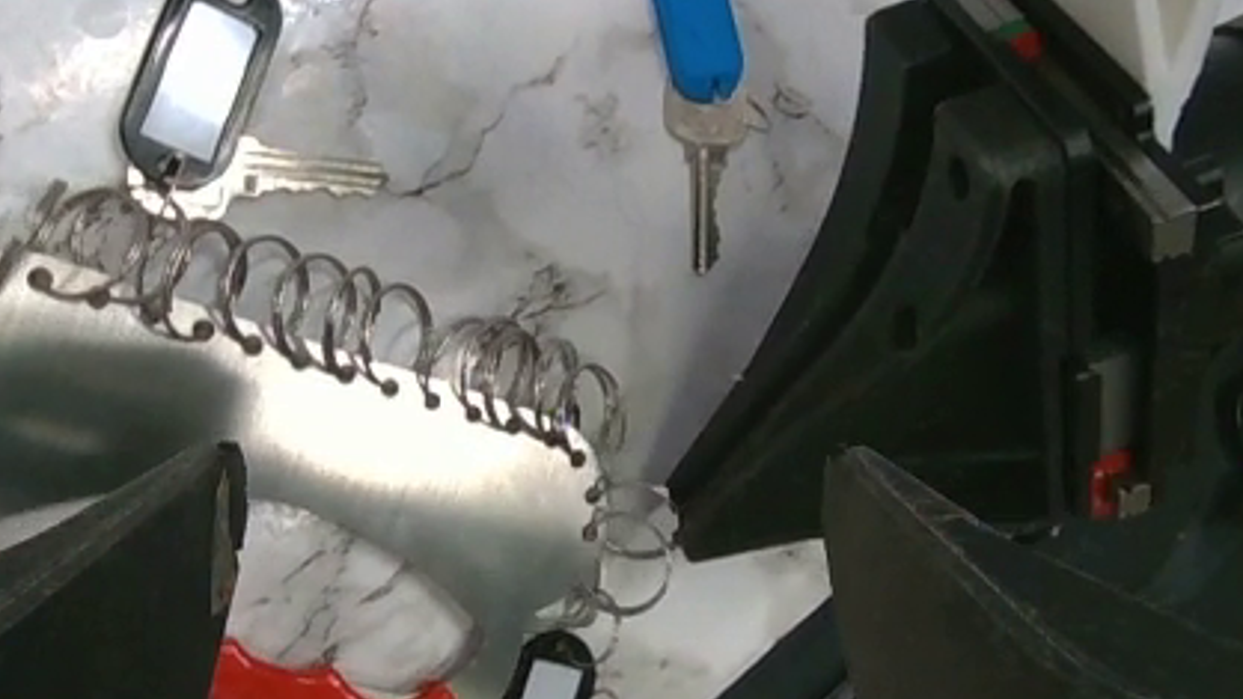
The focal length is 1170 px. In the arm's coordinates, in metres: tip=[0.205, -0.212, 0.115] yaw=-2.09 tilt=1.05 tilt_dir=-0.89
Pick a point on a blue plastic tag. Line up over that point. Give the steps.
Blue plastic tag: at (700, 37)
Going straight down, the gripper lands at: (276, 449)
Offset right in the image ≈ 0.104 m
Offset up in the image ≈ 0.100 m
Image right, in the arm's axes = (cos(yaw), sin(yaw)) = (cos(-2.09), sin(-2.09)) = (-0.496, -0.868)
Image up, in the arm's axes = (-sin(yaw), cos(yaw)) = (0.868, -0.496)
Move = offset right * image right + offset up * image up = 0.104 * (-0.496, -0.868) + 0.100 * (0.868, -0.496) = (0.035, -0.140) m
Goal = tip + move = (0.205, -0.212) + (0.035, -0.140) = (0.240, -0.352) m
Length of the move = sqrt(0.035^2 + (-0.140)^2) = 0.144 m
Already lined up (within 0.02 m)? 0.144 >= 0.02, so no
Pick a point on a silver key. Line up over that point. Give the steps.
Silver key: at (706, 132)
Going straight down, the gripper lands at: (276, 449)
Offset right in the image ≈ 0.109 m
Offset up in the image ≈ 0.077 m
Image right, in the arm's axes = (cos(yaw), sin(yaw)) = (cos(-2.09), sin(-2.09)) = (-0.496, -0.868)
Image up, in the arm's axes = (-sin(yaw), cos(yaw)) = (0.868, -0.496)
Move = offset right * image right + offset up * image up = 0.109 * (-0.496, -0.868) + 0.077 * (0.868, -0.496) = (0.013, -0.133) m
Goal = tip + move = (0.205, -0.212) + (0.013, -0.133) = (0.218, -0.345) m
Length of the move = sqrt(0.013^2 + (-0.133)^2) = 0.134 m
Already lined up (within 0.02 m)? 0.134 >= 0.02, so no
